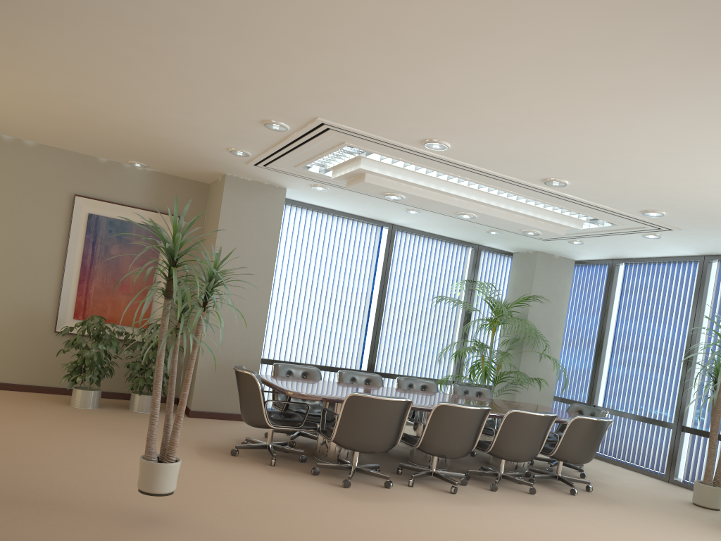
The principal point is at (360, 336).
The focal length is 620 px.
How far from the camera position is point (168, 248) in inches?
148

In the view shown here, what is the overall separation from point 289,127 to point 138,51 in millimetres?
1478

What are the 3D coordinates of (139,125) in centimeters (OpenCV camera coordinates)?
(-217, -206, 607)

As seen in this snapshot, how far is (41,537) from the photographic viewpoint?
11.3 feet

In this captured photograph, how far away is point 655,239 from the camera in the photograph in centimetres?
769

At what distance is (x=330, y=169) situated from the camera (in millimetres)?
6647

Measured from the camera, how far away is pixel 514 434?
6146mm

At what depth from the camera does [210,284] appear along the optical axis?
12.7 ft

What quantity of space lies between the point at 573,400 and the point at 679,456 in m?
2.00

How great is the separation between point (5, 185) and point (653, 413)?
8910mm

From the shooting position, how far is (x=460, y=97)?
4.16m

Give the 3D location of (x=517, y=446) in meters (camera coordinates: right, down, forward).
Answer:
(1.57, 1.09, 6.18)

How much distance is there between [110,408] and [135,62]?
4.36 meters

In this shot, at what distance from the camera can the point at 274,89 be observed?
4.54m

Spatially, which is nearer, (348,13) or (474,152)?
(348,13)

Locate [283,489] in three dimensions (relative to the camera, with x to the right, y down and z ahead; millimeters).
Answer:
(-635, 1263, 5117)

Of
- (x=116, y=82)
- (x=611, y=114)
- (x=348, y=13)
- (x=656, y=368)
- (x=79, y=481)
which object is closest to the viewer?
(x=348, y=13)

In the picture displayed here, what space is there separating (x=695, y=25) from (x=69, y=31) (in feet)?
12.1

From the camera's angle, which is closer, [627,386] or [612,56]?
[612,56]

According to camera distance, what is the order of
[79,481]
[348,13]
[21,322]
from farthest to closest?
[21,322], [79,481], [348,13]

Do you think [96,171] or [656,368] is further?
[656,368]

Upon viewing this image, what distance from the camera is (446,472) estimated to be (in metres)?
6.20

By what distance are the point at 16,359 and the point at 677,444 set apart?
8.50 metres
